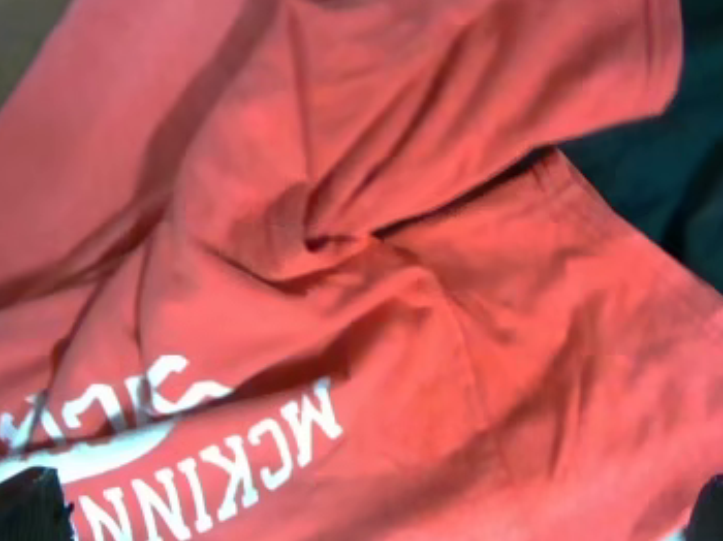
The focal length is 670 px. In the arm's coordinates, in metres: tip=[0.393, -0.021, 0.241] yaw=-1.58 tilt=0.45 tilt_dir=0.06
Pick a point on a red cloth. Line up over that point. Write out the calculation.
Red cloth: at (381, 391)
Going straight down, the gripper lands at: (395, 346)
Error right in the image ≈ -0.007 m
Error up in the image ≈ -0.023 m
Image right, in the arm's axes = (cos(yaw), sin(yaw)) = (cos(-1.58), sin(-1.58)) = (-0.009, -1.000)
Image up, in the arm's axes = (-sin(yaw), cos(yaw)) = (1.000, -0.009)
Move = error right · image right + error up · image up = -0.007 · (-0.009, -1.000) + (-0.023) · (1.000, -0.009) = (-0.023, 0.007) m
Target = tip + move = (0.393, -0.021) + (-0.023, 0.007) = (0.370, -0.014) m
Distance to move = √((-0.023)² + 0.007²) = 0.024 m
Lined up already (within 0.02 m)? 0.024 ≥ 0.02, so no
